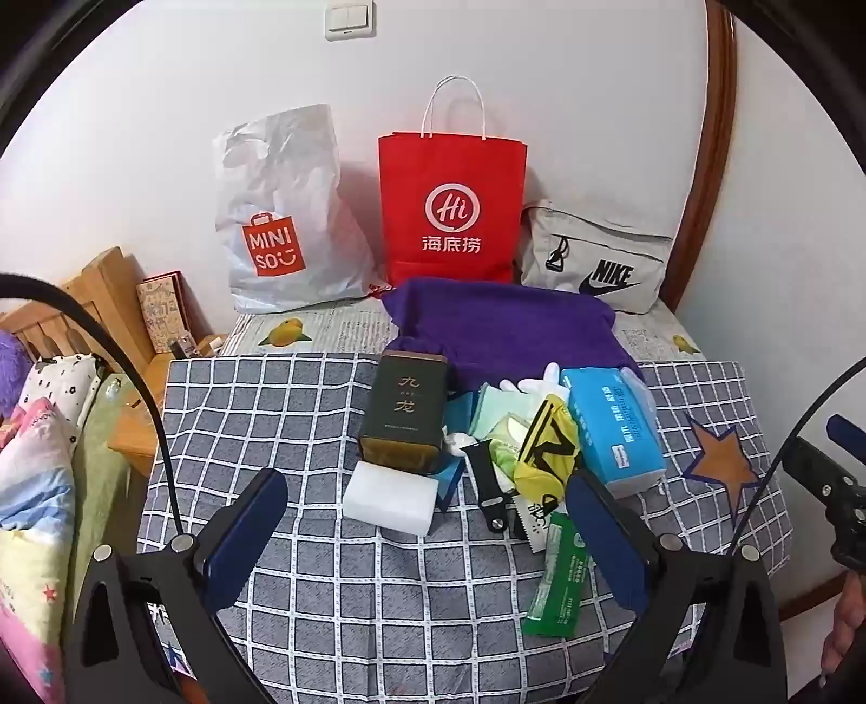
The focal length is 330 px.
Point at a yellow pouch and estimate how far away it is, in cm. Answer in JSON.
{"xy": [551, 445], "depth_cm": 31.7}
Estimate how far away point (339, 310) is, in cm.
54.3
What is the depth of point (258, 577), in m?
0.249
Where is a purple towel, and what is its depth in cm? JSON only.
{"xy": [494, 333], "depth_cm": 49.9}
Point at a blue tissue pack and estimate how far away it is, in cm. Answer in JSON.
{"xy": [621, 448], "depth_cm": 29.9}
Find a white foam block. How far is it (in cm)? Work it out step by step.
Position in the image: (395, 500)
Endpoints: (346, 487), (433, 509)
Apparent size = √((433 − 346)² + (509 − 487)²) = 90 px
True size ≈ 8.0 cm
Depth = focal length × true size / apparent size = 330 × 8.0 / 90 = 29.3 cm
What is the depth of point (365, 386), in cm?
40.9
